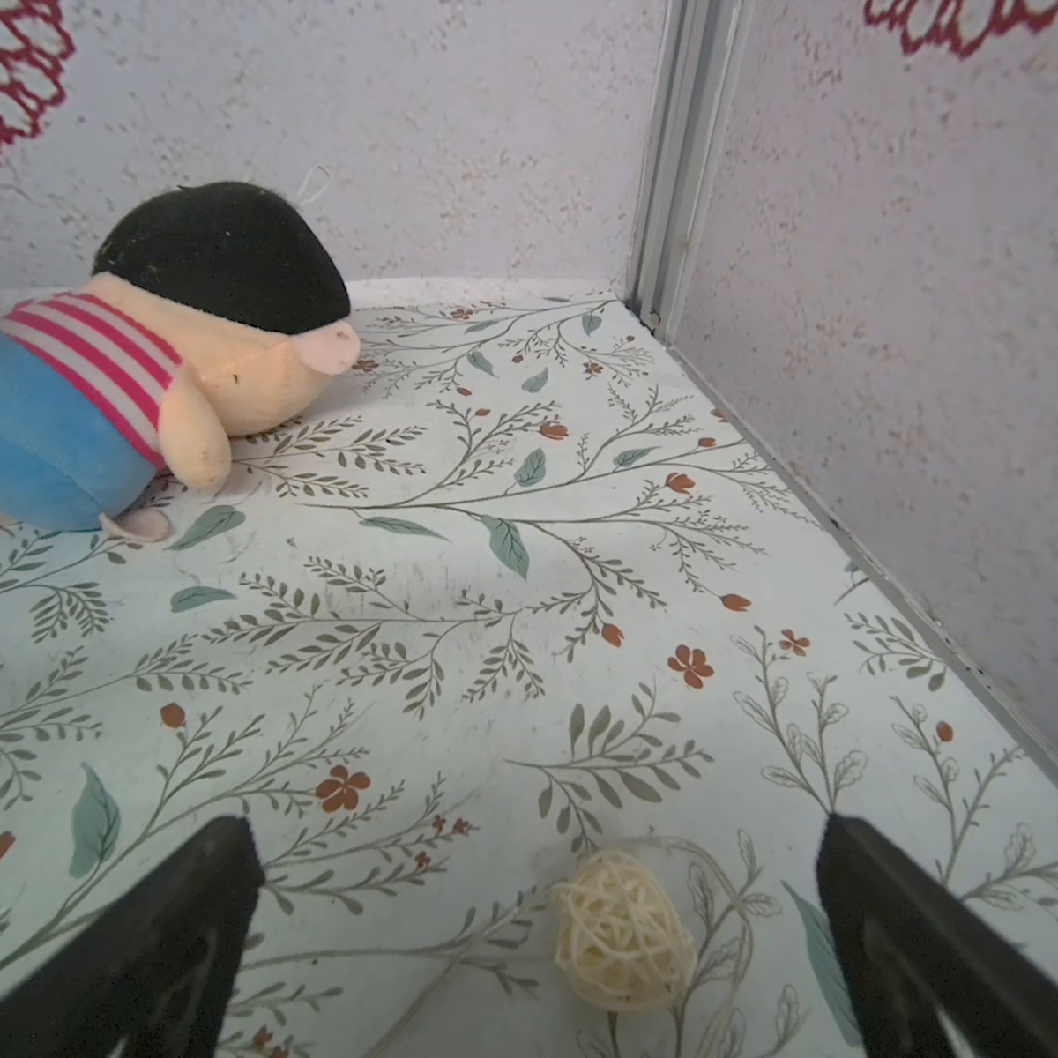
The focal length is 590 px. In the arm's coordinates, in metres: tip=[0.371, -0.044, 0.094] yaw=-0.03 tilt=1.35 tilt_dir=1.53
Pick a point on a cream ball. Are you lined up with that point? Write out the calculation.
Cream ball: pixel (622, 929)
Spot straight below the gripper: (528, 1009)
Offset right in the image ≈ 0.021 m
Offset up in the image ≈ 0.009 m
Image right, in the arm's axes = (cos(yaw), sin(yaw)) = (cos(-0.03), sin(-0.03)) = (1.000, -0.030)
Image up, in the arm's axes = (-sin(yaw), cos(yaw)) = (0.030, 1.000)
Move = offset right * image right + offset up * image up = 0.021 * (1.000, -0.030) + 0.009 * (0.030, 1.000) = (0.021, 0.008) m
Target = tip + move = (0.371, -0.044) + (0.021, 0.008) = (0.392, -0.036) m
Distance to move = sqrt(0.021^2 + 0.008^2) = 0.022 m
Lined up (within 0.02 m)? 0.022 >= 0.02, so no
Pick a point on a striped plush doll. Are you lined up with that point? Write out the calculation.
Striped plush doll: pixel (130, 365)
Spot straight below the gripper: (528, 1009)
Offset right in the image ≈ -0.160 m
Offset up in the image ≈ 0.169 m
Image right, in the arm's axes = (cos(yaw), sin(yaw)) = (cos(-0.03), sin(-0.03)) = (1.000, -0.030)
Image up, in the arm's axes = (-sin(yaw), cos(yaw)) = (0.030, 1.000)
Move = offset right * image right + offset up * image up = -0.160 * (1.000, -0.030) + 0.169 * (0.030, 1.000) = (-0.155, 0.174) m
Target = tip + move = (0.371, -0.044) + (-0.155, 0.174) = (0.216, 0.130) m
Distance to move = sqrt((-0.155)^2 + 0.174^2) = 0.233 m
Lined up (within 0.02 m)? 0.233 >= 0.02, so no
